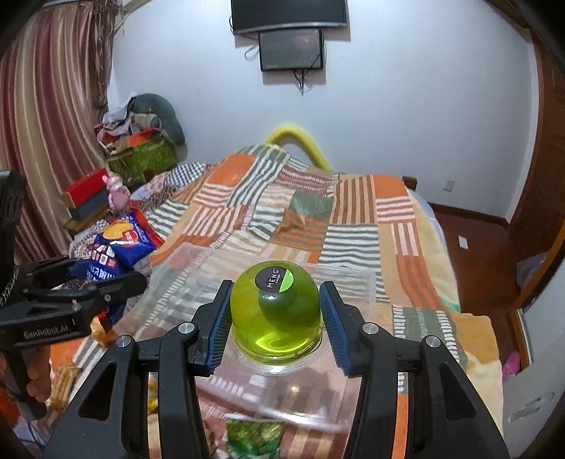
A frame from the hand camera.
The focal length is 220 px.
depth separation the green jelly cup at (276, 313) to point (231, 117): 129.7 cm.
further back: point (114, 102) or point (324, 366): Point (114, 102).
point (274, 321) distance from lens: 9.1 cm.
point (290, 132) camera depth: 135.8 cm.
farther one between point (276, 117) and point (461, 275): Point (276, 117).
